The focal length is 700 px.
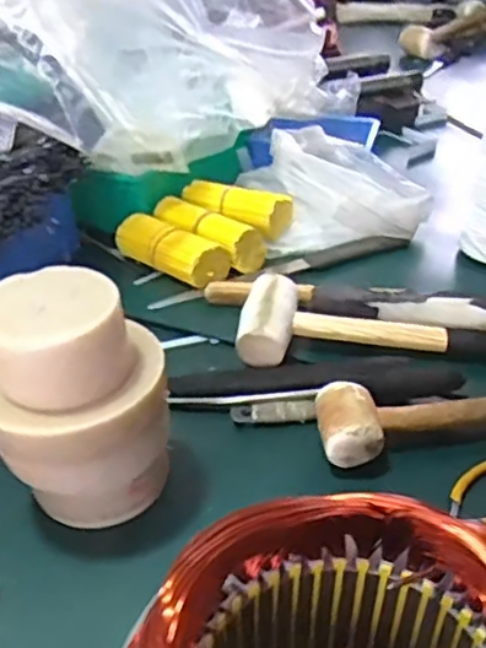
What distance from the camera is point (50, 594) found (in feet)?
1.426

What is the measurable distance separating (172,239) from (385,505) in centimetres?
50.9

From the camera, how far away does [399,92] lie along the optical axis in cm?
108.3

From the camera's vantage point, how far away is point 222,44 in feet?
2.503

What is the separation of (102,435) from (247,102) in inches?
20.72

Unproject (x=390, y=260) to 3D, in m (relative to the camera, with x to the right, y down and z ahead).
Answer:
(0.160, -0.063, 0.758)

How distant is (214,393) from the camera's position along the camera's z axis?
0.575 meters

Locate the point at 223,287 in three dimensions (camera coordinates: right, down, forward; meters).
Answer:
(-0.014, -0.028, 0.679)

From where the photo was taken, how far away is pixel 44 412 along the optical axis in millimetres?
416

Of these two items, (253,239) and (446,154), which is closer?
(253,239)

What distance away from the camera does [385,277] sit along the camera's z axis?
73.6 centimetres

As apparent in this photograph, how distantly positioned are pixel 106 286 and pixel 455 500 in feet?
0.874

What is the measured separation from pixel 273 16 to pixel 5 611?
29.18 inches

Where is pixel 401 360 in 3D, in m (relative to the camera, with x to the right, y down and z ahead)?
(0.133, 0.032, 0.575)

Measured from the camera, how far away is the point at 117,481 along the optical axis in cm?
44.9

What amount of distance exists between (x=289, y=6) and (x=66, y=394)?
0.653m

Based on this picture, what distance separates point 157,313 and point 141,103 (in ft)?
0.708

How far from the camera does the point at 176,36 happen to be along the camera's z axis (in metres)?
0.762

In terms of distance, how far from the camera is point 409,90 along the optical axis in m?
1.077
